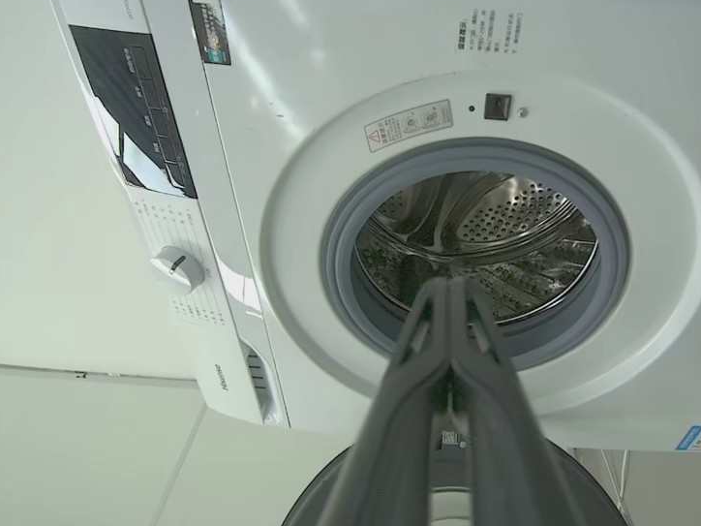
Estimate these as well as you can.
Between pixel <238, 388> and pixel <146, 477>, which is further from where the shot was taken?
Pixel <146, 477>
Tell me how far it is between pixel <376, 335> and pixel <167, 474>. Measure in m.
0.747 m
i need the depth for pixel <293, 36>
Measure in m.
0.382 m
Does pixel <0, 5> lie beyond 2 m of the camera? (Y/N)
N
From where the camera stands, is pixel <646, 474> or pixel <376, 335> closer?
Pixel <376, 335>
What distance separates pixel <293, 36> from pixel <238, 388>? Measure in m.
0.490 m
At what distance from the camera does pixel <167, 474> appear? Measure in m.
1.109 m
